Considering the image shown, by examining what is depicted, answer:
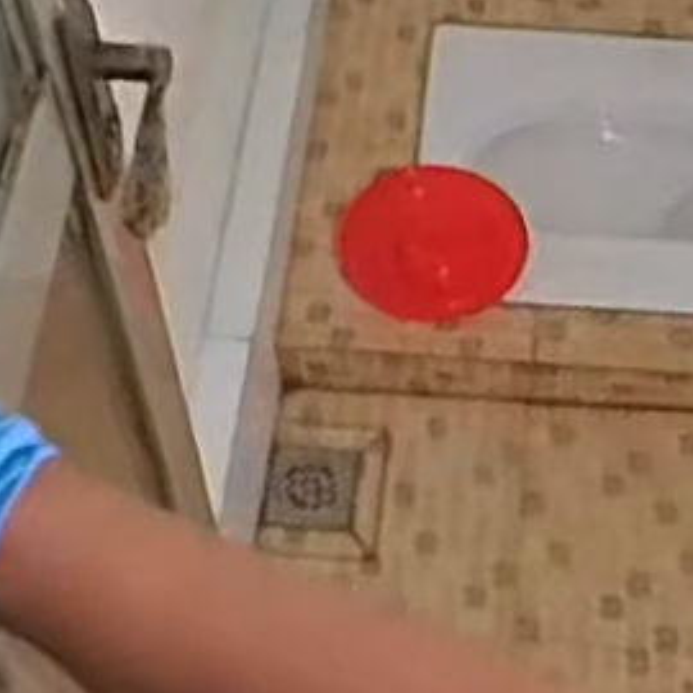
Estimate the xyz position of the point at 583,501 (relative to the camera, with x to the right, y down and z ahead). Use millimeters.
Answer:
(283, 185, 1859)

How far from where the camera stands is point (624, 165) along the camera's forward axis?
6.968 ft

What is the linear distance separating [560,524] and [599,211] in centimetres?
49.0

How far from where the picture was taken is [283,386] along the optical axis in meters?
1.904

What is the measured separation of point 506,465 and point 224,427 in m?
0.372

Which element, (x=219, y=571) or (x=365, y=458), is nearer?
(x=219, y=571)

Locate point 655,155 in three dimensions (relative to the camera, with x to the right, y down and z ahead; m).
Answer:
(0.422, -0.261, 2.106)

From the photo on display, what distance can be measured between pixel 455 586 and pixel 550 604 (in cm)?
11.8

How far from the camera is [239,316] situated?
1710 mm

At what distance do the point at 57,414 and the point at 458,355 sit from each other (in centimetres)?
90.0

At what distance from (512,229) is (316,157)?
28.3 centimetres

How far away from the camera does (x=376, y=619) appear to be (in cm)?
42.7

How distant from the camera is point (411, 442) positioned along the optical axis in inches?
74.03

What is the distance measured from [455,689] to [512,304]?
1.484 metres

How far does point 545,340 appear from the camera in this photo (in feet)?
6.153

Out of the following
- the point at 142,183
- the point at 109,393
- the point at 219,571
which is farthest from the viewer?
the point at 109,393

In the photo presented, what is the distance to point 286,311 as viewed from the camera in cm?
189.9

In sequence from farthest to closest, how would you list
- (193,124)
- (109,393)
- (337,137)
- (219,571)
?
(337,137)
(193,124)
(109,393)
(219,571)

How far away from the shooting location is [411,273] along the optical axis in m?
1.895

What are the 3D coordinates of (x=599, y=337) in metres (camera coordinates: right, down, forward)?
(0.306, -0.011, 1.877)

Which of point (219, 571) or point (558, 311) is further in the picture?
point (558, 311)

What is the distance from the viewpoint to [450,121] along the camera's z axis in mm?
2138

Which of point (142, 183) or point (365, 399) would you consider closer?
point (142, 183)
